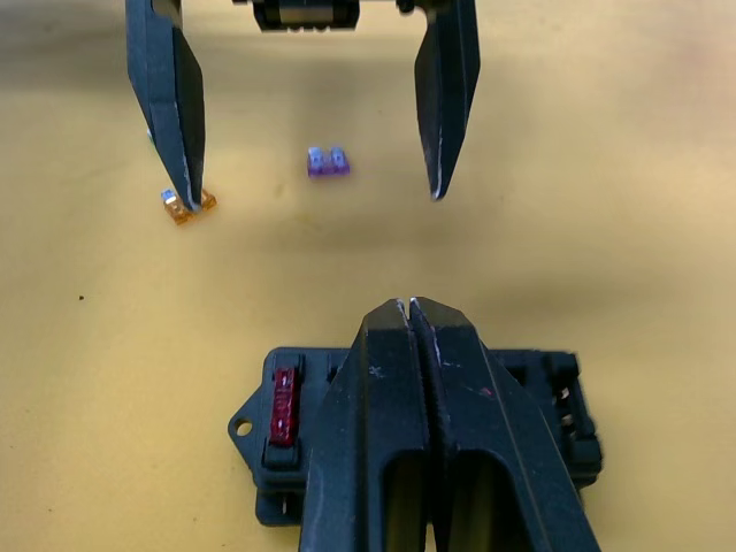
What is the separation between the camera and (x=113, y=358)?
0.144 m

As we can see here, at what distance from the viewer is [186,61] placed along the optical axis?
128 millimetres

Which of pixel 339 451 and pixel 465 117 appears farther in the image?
pixel 465 117

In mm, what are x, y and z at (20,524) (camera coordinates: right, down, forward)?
(-92, 67, 119)

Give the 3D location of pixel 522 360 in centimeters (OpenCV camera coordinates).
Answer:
(4.4, 2.5, 12.7)

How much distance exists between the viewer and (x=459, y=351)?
7.2cm

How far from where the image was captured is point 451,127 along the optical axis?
0.135 metres

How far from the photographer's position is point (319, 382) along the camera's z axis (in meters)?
0.121

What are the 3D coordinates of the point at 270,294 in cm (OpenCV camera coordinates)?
(-3.4, 0.8, 16.2)

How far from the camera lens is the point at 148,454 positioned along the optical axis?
0.129 m

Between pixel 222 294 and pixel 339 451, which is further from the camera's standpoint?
pixel 222 294

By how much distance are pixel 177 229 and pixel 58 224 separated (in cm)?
4.5

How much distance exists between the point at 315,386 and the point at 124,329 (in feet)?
0.245

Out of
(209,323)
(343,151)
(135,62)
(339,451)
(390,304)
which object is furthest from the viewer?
(343,151)

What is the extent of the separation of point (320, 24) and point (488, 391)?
0.146 metres

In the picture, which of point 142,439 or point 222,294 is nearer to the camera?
point 142,439

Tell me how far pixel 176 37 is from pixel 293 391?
10.1cm

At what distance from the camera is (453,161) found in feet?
0.449

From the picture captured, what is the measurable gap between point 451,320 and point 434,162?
2.85 inches

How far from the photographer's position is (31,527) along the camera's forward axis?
0.119 metres

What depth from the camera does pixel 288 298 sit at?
0.161 metres

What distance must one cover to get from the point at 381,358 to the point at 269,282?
102mm

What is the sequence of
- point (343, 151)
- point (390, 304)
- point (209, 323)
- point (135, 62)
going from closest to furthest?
1. point (390, 304)
2. point (135, 62)
3. point (209, 323)
4. point (343, 151)
